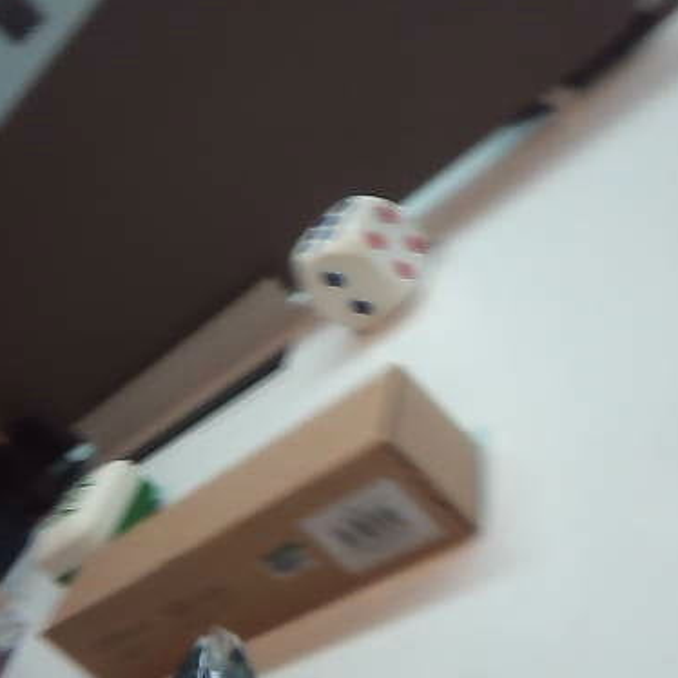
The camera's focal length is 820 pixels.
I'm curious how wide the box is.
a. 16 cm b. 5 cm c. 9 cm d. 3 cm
c
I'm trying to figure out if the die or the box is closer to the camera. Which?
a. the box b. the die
a
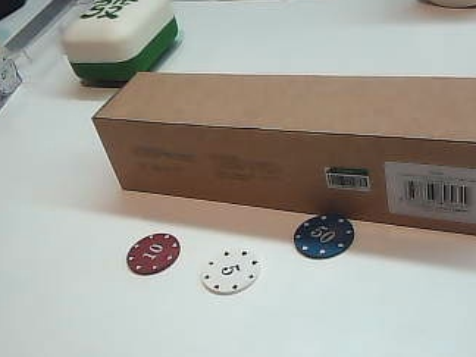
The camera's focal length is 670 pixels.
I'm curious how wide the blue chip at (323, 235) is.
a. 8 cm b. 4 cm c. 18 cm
b
